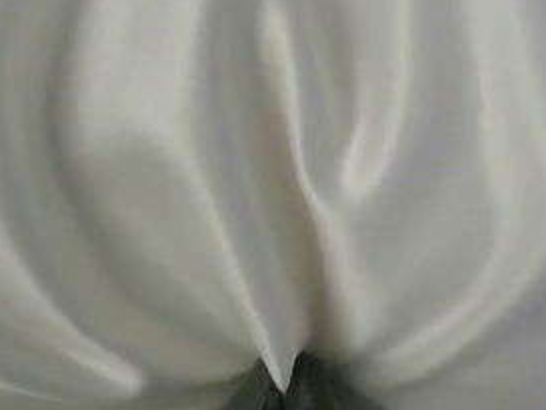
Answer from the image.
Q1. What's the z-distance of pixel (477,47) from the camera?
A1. Depth: 0.134 m.

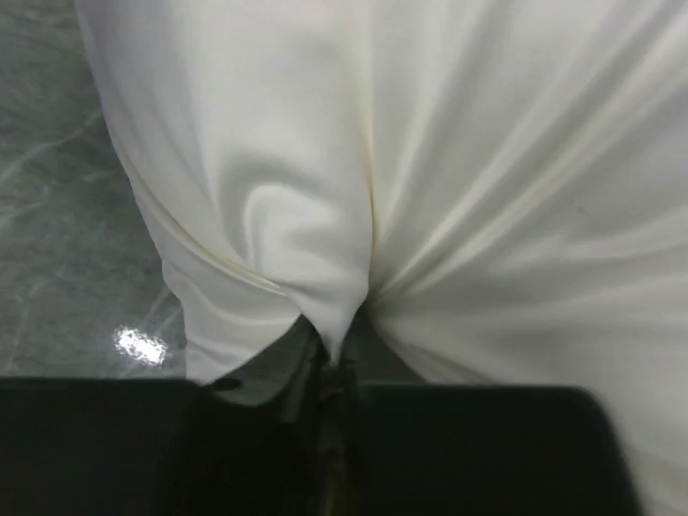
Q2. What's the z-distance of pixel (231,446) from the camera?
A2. Depth: 0.043 m.

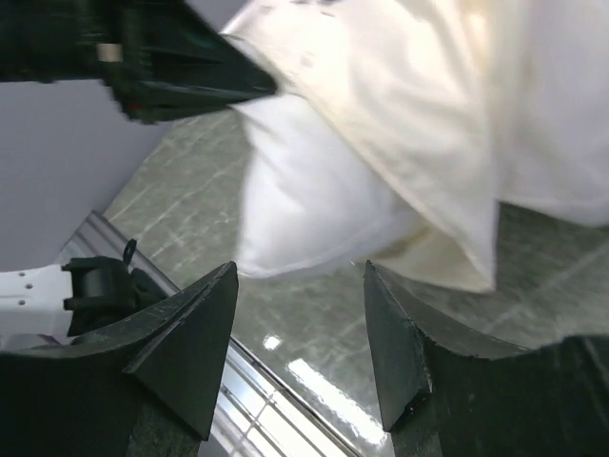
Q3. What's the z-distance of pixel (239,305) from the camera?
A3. Depth: 0.493 m.

